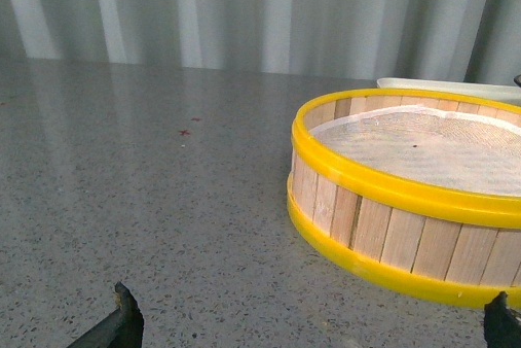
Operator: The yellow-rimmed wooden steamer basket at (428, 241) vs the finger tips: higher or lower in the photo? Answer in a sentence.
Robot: In the photo, the yellow-rimmed wooden steamer basket at (428, 241) appears higher than the finger tips.
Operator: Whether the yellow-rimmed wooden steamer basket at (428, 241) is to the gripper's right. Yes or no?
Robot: Yes
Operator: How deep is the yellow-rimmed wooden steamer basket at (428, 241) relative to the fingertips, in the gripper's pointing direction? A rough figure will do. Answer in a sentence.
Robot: Along where the gripper points, the separation between its tips and the yellow-rimmed wooden steamer basket at (428, 241) is 4 in.
